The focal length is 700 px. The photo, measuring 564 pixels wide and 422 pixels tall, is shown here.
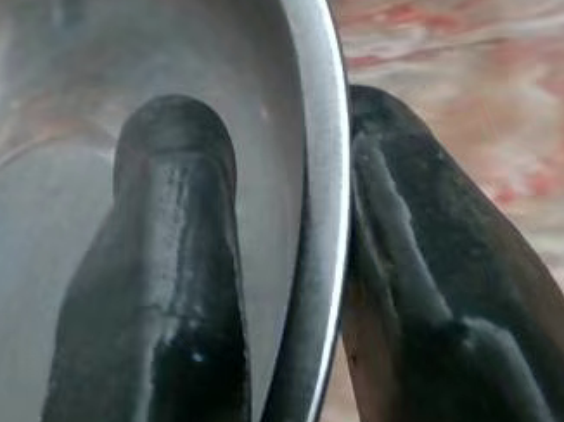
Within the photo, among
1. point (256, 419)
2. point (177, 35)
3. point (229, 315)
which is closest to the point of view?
point (229, 315)

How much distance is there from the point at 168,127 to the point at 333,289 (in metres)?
0.029

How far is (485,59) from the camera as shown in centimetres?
55.2

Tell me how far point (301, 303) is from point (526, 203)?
32.4 cm

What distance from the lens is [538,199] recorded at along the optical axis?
36.9 cm

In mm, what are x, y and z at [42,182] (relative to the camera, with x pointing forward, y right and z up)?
(167, -59, 7)

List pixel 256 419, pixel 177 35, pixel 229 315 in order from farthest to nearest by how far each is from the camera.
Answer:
pixel 177 35 → pixel 256 419 → pixel 229 315

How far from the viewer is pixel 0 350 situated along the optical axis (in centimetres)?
15.2

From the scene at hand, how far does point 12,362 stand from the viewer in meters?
0.148

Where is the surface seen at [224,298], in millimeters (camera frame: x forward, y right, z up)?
(63, -5, -8)

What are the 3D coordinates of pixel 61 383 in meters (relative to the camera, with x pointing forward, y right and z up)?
(0.062, -0.020, -0.016)

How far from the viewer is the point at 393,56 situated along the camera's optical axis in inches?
24.43

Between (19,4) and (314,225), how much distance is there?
135mm

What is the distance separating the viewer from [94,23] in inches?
6.34

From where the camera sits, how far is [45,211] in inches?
6.38

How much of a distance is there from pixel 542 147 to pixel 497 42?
0.640ft

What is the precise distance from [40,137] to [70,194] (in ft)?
0.080

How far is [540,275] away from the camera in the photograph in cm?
6.8

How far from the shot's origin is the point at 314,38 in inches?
3.39

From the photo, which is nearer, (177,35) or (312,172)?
(312,172)

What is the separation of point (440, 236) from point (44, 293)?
109 mm

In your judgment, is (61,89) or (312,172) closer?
(312,172)

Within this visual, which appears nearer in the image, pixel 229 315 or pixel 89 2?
pixel 229 315
